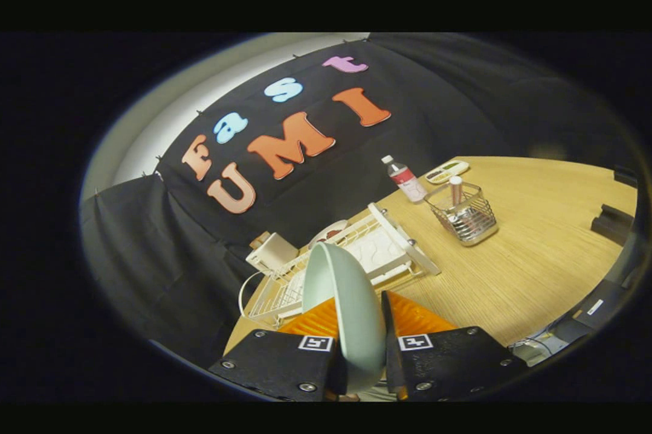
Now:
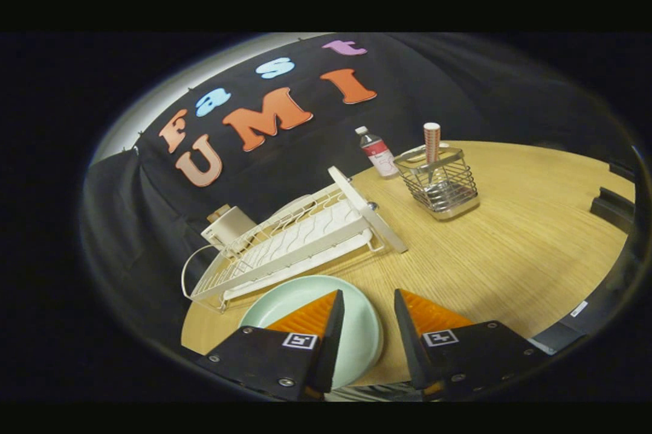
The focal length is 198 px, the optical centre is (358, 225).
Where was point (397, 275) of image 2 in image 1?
[434, 293]
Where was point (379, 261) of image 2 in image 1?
[418, 282]
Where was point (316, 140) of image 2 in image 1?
[343, 165]
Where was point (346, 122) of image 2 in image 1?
[368, 145]
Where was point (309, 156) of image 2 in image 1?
[338, 181]
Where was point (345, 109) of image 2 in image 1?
[365, 132]
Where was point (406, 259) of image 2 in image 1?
[440, 280]
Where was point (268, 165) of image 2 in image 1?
[300, 192]
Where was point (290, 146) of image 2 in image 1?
[318, 172]
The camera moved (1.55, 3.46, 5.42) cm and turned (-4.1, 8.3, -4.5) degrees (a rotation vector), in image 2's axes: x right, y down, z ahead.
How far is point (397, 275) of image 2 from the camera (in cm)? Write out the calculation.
Match in image 1: (434, 293)
Lens distortion: too large to triangulate
Estimated depth ≈ 22.1 cm
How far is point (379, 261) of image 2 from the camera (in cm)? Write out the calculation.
Match in image 1: (418, 282)
Lens distortion: too large to triangulate
Estimated depth ≈ 25.7 cm
